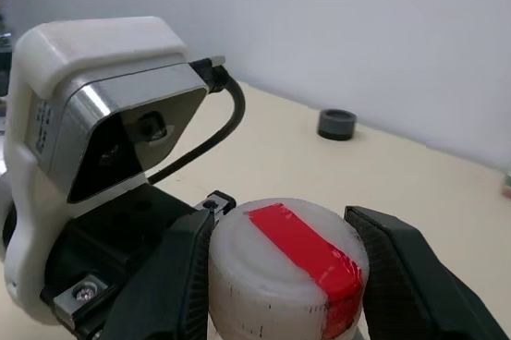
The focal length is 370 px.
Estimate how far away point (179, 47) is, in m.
0.117
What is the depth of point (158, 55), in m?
0.113
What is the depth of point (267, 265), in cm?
8.1
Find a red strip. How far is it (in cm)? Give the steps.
Position in the image: (299, 260)
Opposite edges: (281, 203), (349, 321)
Apparent span = √((349 - 281)² + (321 - 203)²) = 136 px
Real span ≈ 3.1 cm
Depth = focal length · real span / apparent span = 370 · 3.1 / 136 = 8.4 cm
